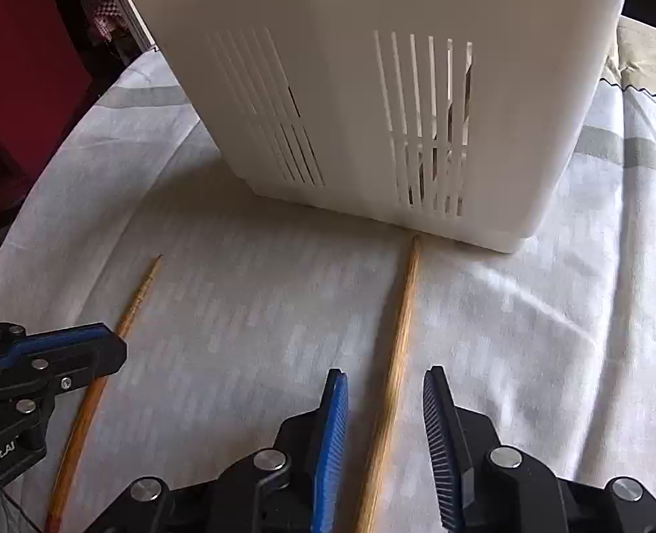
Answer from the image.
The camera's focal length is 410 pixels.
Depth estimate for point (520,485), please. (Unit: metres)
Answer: 0.062 metres
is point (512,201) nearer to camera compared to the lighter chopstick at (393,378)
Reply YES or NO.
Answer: YES
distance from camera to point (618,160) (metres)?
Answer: 0.161 metres
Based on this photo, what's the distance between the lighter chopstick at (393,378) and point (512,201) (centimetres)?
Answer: 7.4 centimetres
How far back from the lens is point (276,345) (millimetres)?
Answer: 158 millimetres
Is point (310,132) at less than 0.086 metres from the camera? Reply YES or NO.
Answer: NO
